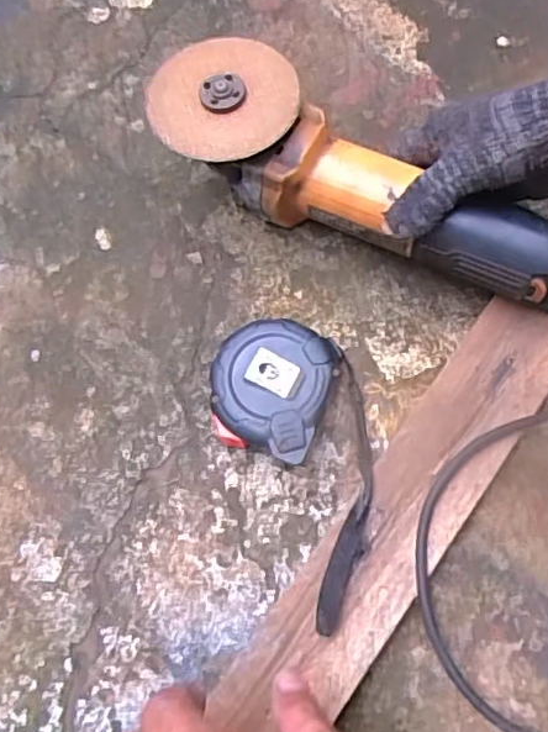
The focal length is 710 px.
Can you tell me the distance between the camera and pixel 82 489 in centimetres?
45.6

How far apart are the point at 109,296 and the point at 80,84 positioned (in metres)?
0.190

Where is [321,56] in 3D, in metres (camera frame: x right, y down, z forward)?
(0.038, -0.251, 0.552)

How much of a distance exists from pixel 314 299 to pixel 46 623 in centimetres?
25.9

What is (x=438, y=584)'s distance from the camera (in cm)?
42.6

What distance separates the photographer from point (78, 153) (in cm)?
53.4

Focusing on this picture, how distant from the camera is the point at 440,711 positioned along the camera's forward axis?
0.409 m

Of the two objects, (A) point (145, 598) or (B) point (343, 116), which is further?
(B) point (343, 116)

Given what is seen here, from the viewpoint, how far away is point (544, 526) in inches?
17.09

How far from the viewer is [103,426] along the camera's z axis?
46.8 centimetres

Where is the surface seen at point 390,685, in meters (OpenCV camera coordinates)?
(0.066, 0.179, 0.414)

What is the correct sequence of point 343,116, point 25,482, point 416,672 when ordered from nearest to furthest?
1. point 416,672
2. point 25,482
3. point 343,116

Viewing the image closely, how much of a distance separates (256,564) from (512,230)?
25.5 centimetres

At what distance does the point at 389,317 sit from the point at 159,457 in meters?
0.178

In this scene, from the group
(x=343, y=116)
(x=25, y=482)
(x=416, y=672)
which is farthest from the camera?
(x=343, y=116)

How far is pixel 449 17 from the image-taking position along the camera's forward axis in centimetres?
55.7

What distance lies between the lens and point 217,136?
429mm

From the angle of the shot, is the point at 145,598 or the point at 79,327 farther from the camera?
the point at 79,327

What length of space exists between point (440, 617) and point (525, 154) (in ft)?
0.884

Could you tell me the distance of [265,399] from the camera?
0.431 metres

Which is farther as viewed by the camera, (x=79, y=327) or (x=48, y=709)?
(x=79, y=327)

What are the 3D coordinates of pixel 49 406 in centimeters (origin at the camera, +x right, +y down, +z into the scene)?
(-14.6, 2.6, 47.4)

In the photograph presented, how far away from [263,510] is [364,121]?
0.303 metres
